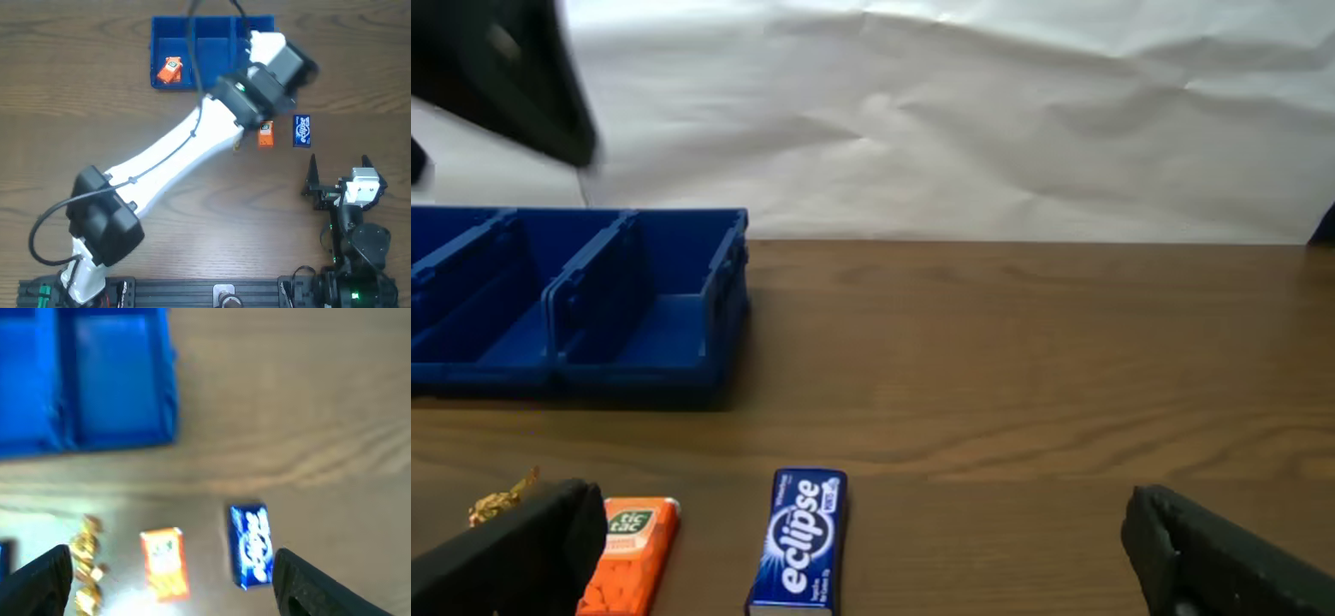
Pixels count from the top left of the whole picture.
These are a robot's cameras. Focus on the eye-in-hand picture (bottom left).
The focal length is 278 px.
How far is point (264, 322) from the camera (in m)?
0.353
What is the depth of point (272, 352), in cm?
34.5
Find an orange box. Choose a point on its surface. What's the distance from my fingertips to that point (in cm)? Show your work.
Where the fingertips would meet: at (166, 565), depth ≈ 9.6 cm
Orange box: at (164, 563), depth ≈ 27.3 cm
Ahead = object depth - fingertip depth = 27.3 - 9.6 = 17.7 cm
Right of the fingertips ≈ -0.1 cm
Down from the fingertips ≈ 6.4 cm
Straight-line distance = sqrt(ahead^2 + right^2 + down^2) = sqrt(17.7^2 + (-0.1)^2 + 6.4^2) = 18.8 cm
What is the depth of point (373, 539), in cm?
31.7
